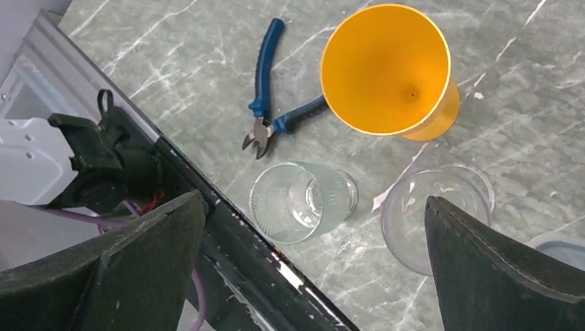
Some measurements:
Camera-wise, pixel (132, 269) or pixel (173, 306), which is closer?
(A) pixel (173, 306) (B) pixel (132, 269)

B

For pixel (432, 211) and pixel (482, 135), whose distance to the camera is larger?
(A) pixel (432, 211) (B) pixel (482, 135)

B

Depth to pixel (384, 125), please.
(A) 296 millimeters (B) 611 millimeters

A

